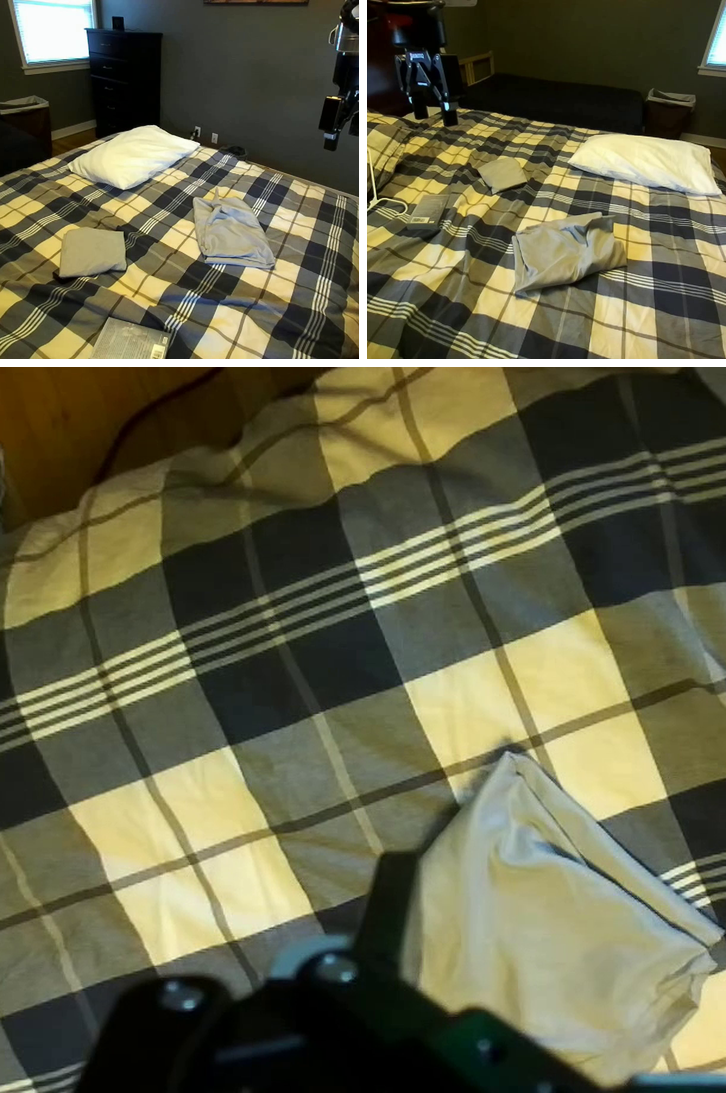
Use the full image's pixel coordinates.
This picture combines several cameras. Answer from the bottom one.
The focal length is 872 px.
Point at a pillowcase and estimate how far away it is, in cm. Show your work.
Location: (565, 935)
Edge pixels: (434, 842), (678, 1030)
Span in pixels = √((678 − 434)² + (1030 − 842)²) = 308 px
True span ≈ 25.6 cm
Distance from the camera = focal length × true span / span in pixels = 872 × 25.6 / 308 = 72.5 cm
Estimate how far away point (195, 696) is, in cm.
70.1
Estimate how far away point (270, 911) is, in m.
0.75
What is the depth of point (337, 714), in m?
0.69
